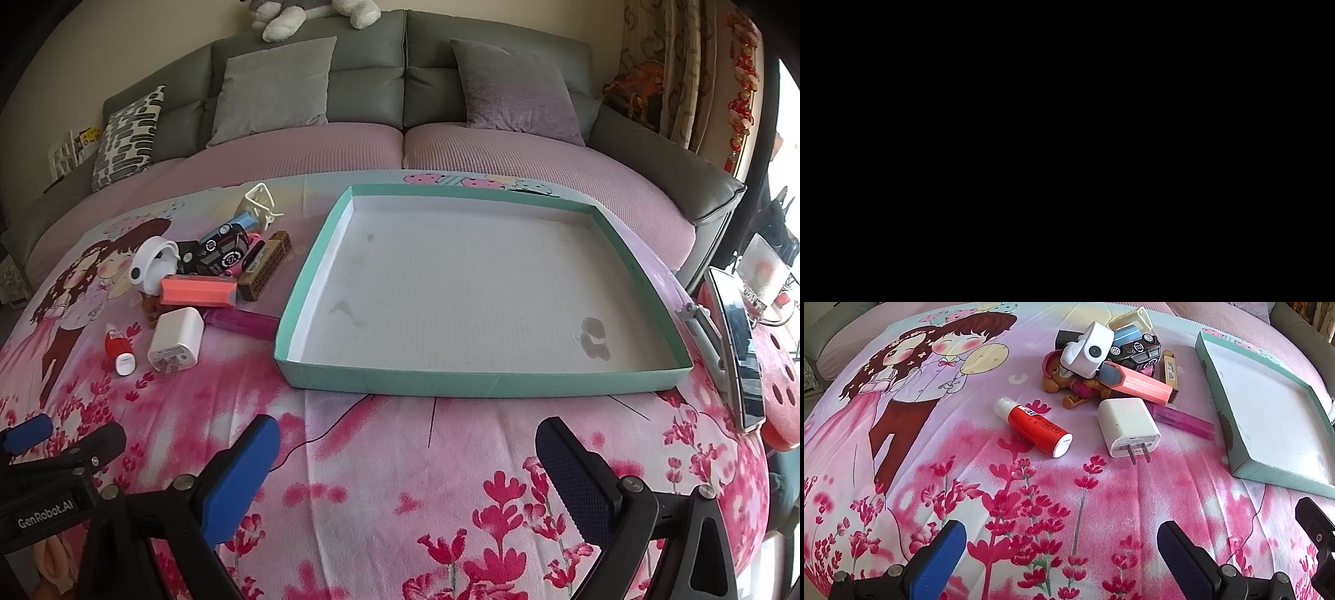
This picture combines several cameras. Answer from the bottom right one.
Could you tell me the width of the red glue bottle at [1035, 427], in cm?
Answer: 2.1 centimeters.
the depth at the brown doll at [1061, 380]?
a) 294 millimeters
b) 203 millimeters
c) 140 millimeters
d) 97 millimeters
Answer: b
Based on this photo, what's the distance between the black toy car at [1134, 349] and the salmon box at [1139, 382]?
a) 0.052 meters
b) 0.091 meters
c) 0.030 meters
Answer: a
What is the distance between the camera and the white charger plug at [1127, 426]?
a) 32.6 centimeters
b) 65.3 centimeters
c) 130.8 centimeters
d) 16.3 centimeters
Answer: d
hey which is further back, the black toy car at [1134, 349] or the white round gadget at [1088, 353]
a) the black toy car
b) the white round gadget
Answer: a
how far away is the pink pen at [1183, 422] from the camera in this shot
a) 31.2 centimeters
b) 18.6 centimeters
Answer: b
